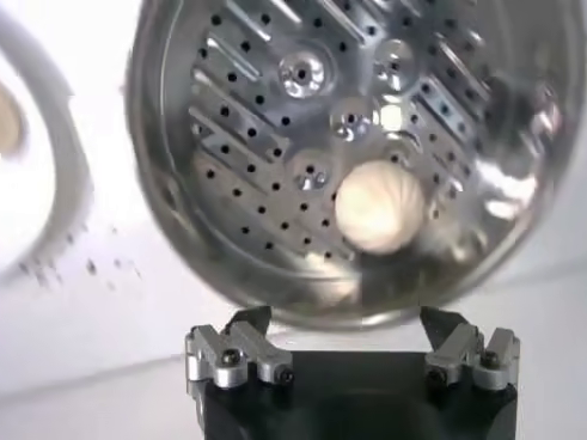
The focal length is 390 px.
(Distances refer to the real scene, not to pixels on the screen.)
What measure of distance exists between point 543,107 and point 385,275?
0.194 m

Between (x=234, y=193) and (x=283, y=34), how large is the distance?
13.0cm

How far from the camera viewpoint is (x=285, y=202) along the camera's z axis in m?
0.339

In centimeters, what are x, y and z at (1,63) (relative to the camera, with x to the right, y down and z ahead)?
(-22.9, -12.3, 33.0)

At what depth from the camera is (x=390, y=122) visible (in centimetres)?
33.4

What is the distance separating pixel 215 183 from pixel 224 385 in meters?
0.203

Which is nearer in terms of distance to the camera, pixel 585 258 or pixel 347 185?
pixel 347 185

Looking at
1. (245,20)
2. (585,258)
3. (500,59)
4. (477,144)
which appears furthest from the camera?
(585,258)

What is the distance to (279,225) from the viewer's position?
34.5 cm

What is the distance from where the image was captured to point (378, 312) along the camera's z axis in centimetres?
31.9

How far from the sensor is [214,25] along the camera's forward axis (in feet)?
0.942

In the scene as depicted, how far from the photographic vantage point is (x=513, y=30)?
30.0 cm

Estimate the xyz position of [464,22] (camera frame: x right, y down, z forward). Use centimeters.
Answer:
(14.4, -16.6, 31.6)

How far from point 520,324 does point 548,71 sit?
0.294m

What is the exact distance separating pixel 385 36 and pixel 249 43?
0.359 feet

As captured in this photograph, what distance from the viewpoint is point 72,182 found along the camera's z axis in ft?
1.251

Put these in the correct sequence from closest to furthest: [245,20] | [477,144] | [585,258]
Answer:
1. [245,20]
2. [477,144]
3. [585,258]

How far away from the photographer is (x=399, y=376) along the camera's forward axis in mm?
149

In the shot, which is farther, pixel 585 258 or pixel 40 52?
pixel 585 258

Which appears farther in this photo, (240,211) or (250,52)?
(240,211)

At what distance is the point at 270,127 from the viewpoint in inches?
12.52

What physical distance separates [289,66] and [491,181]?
0.671 ft

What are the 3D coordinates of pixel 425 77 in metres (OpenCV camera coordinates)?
(0.113, -0.123, 0.327)
